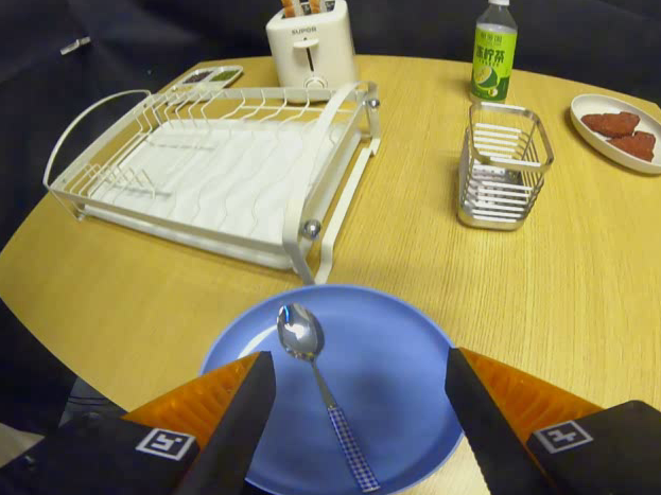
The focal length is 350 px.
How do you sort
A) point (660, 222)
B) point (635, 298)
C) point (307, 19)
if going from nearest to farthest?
point (635, 298) < point (660, 222) < point (307, 19)

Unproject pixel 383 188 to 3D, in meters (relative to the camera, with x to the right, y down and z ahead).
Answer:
(0.059, -0.075, 0.378)

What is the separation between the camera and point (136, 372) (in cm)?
27.9

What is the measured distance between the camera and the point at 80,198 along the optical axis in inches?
13.91

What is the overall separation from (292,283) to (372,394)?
0.136 m

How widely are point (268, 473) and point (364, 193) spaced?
12.81 inches

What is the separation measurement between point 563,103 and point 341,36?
15.51 inches

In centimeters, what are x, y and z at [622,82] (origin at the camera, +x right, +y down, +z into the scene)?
(69.4, -44.4, 51.4)

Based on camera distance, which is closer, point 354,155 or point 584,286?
point 584,286

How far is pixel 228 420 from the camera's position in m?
0.095

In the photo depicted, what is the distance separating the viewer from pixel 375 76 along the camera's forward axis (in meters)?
0.551

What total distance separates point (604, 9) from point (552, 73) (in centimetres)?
24.8

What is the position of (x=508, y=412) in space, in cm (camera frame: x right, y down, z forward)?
(5.3, 6.1, 8.6)

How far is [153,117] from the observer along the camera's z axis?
538 millimetres

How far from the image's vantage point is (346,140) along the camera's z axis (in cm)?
33.2

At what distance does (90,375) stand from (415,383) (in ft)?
1.064

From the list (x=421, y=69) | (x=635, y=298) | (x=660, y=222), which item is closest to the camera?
(x=635, y=298)

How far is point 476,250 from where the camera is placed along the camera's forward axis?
12.10 inches

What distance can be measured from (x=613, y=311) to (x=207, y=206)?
441 mm

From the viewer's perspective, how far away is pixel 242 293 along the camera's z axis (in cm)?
32.0

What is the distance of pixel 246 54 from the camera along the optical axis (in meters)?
0.745

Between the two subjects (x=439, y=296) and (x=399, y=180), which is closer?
(x=439, y=296)

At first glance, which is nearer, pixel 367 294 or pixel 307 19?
pixel 367 294
